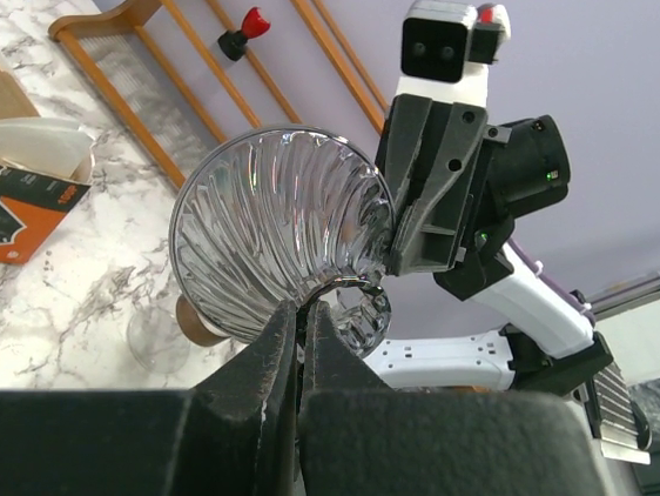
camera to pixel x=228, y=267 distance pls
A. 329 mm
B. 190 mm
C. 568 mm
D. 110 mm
B
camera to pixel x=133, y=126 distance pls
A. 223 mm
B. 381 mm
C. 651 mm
C
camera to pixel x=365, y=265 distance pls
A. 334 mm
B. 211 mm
B
